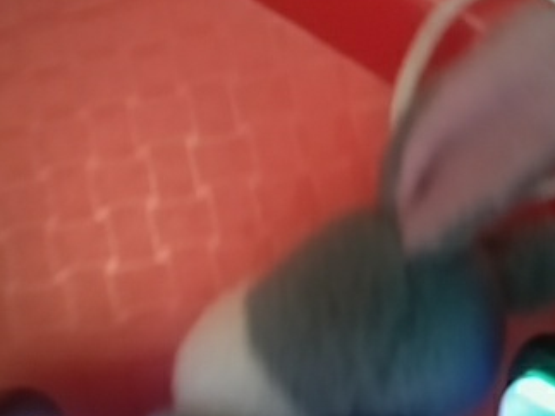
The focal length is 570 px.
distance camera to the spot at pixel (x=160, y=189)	9.5 centimetres
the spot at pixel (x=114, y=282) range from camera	9.4 centimetres
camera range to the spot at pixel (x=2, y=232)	9.5 centimetres
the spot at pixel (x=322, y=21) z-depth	9.3 centimetres
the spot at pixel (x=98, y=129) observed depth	9.6 centimetres
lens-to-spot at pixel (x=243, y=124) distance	9.6 centimetres
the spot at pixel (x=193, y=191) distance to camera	9.5 centimetres
